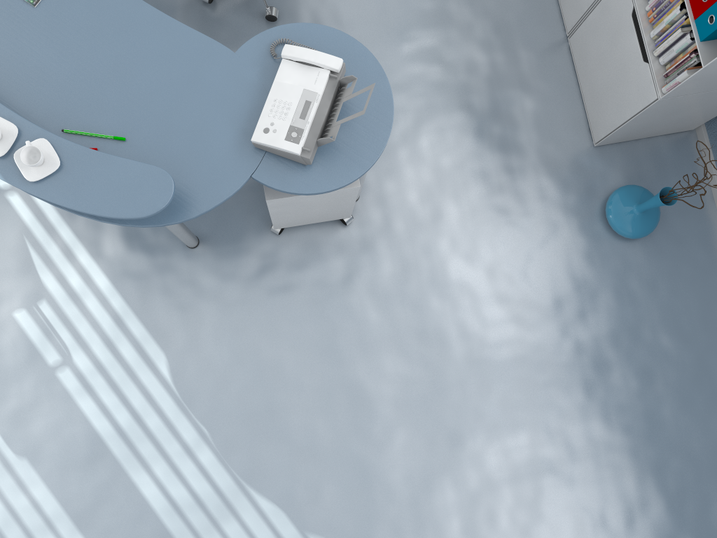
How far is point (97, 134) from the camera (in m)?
2.074
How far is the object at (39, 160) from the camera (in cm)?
191.1
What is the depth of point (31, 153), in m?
1.863
